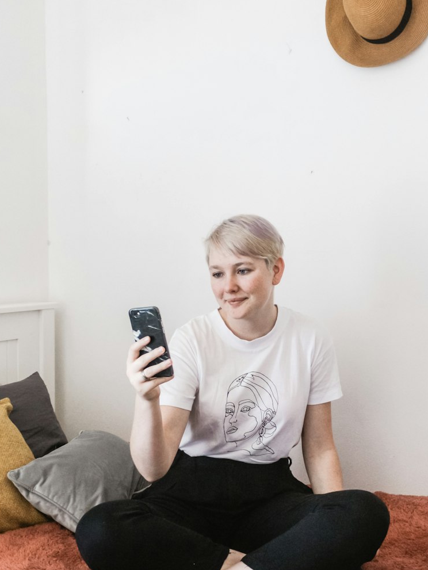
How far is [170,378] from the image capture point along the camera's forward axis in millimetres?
1186

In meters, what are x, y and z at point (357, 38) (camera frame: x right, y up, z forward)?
(0.41, 0.71, 1.79)

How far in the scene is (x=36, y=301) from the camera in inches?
94.0

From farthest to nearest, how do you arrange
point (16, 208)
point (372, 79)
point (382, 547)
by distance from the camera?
point (16, 208) > point (372, 79) > point (382, 547)

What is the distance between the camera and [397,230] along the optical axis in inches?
69.7

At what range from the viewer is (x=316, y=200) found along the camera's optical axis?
1.90 m

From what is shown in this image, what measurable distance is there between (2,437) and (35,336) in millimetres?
740

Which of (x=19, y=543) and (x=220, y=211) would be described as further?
(x=220, y=211)

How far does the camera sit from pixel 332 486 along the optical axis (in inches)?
56.9

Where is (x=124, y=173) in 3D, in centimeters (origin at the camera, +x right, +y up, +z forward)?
(-32, 40, 226)

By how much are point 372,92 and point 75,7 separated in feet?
3.97

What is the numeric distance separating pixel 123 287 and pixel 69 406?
53 cm

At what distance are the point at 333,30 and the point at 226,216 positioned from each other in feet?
2.12

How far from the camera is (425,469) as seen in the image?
173 centimetres

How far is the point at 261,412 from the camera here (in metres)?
1.44

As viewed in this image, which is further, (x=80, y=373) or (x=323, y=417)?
(x=80, y=373)

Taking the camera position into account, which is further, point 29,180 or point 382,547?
point 29,180

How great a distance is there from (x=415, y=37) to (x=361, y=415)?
1.08 metres

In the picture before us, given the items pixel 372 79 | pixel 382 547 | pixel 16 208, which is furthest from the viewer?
pixel 16 208

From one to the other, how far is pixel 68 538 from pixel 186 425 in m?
0.38

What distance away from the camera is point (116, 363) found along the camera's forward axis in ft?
7.52

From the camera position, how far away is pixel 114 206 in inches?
90.1

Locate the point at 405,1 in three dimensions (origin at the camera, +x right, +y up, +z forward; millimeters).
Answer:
(518, 765, 1683)
